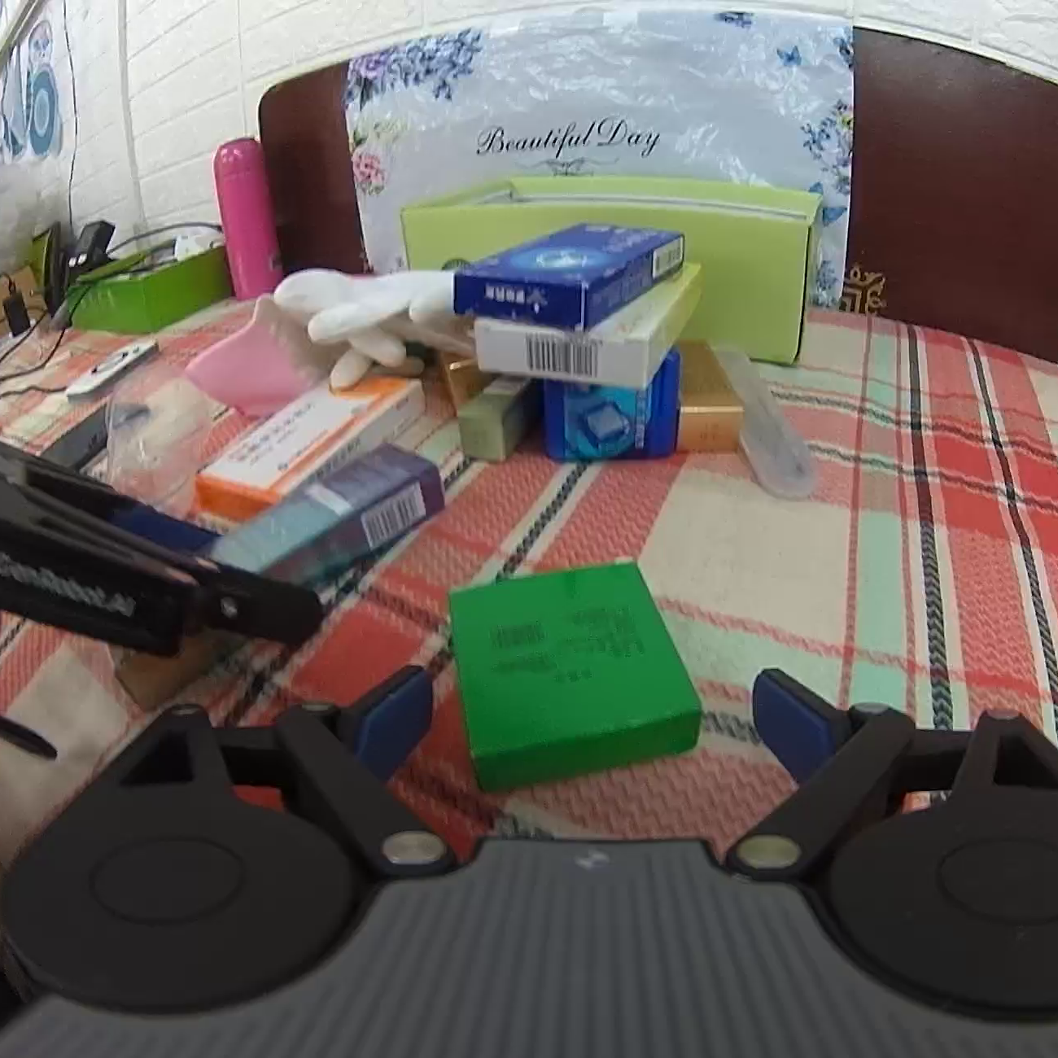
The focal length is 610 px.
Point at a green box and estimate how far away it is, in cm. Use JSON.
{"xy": [573, 660], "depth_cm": 15.2}
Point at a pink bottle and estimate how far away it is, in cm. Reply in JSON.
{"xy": [243, 216], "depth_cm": 53.9}
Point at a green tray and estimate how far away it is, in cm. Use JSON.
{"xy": [154, 286], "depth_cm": 50.3}
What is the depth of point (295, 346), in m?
0.303
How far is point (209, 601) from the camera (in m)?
0.128
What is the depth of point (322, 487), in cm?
21.9
